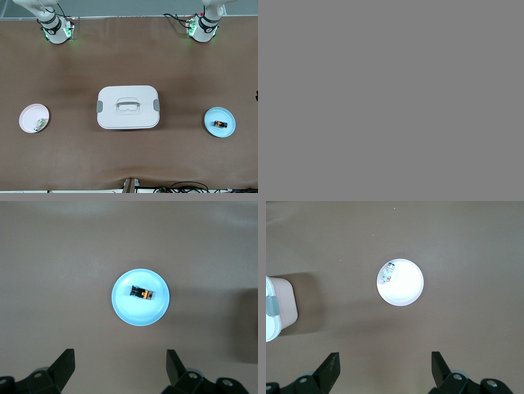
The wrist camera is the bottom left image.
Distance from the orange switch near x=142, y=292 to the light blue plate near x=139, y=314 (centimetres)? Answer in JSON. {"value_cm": 8.3}
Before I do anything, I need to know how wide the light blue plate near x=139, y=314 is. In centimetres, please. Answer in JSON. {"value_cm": 18.8}
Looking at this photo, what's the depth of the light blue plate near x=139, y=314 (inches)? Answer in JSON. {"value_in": 20.7}
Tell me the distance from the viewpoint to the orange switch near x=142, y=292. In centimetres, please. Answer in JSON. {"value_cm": 48.3}
